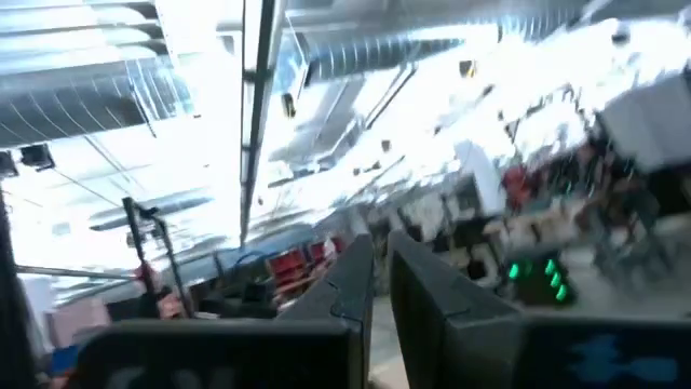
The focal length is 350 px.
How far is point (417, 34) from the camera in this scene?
2.953 m

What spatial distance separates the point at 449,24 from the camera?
296.6 cm

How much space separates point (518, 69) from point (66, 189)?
4.761 meters

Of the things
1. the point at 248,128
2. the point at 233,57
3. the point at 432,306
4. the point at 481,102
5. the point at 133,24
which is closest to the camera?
the point at 432,306

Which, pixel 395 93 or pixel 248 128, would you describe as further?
pixel 395 93

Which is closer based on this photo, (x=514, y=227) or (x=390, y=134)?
(x=514, y=227)

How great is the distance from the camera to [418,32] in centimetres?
295.3

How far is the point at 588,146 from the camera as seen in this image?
136.21 inches

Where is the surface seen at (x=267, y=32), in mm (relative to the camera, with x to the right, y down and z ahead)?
(-488, -1018, 2184)

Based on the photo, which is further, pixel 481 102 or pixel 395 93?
pixel 481 102

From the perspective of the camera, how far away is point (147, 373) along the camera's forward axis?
0.107 ft

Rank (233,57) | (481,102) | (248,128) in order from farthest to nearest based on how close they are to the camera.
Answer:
1. (481,102)
2. (248,128)
3. (233,57)

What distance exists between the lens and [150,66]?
2.366m

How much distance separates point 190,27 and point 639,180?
3.969 metres

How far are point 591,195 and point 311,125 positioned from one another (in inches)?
112.68

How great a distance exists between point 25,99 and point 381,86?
276.4 centimetres

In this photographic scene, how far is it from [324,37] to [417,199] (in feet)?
7.361

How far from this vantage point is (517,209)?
364.0 cm

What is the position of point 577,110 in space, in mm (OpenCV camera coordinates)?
(2397, -877, 3589)

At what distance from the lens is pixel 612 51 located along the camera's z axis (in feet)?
11.646

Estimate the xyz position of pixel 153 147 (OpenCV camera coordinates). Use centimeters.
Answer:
(-180.0, -45.3, 327.8)

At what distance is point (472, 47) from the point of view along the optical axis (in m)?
3.284

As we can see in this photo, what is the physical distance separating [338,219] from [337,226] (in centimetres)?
8.4
